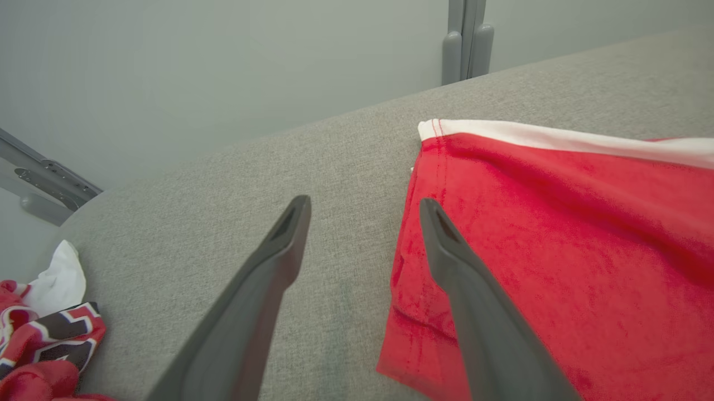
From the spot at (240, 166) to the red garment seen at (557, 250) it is 9.9 inches.
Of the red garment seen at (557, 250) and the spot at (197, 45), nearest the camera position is the red garment seen at (557, 250).
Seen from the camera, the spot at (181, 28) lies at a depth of 18.4 inches.
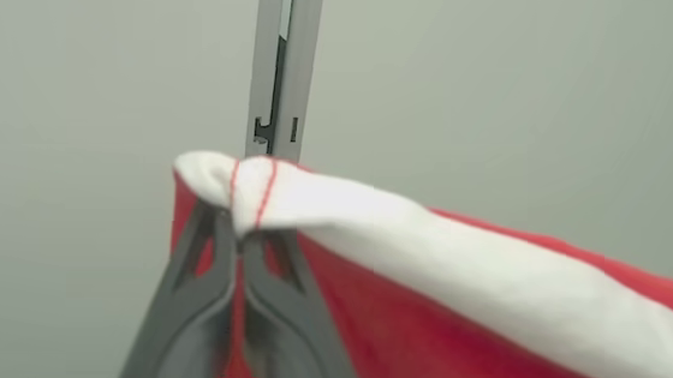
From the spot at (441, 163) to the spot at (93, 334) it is 22.0 inches.
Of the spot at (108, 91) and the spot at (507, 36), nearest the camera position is the spot at (108, 91).
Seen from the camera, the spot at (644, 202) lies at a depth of 43.6 inches.
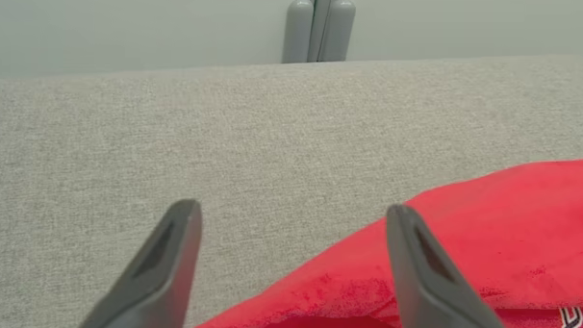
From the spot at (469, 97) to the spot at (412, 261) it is 13.1 inches.
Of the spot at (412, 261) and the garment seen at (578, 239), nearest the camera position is the spot at (412, 261).
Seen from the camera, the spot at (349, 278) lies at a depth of 7.2 inches.
